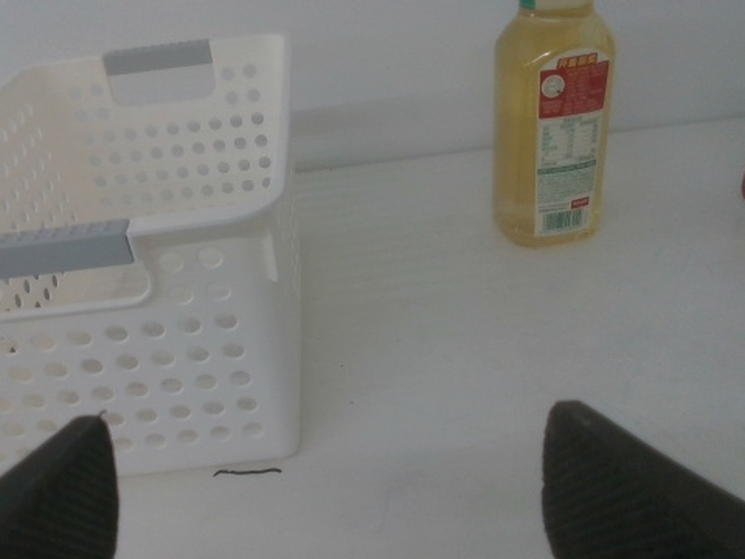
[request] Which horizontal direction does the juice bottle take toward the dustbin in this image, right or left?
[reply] left
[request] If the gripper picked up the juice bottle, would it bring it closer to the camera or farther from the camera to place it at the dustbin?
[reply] closer
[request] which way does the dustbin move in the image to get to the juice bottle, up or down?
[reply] up
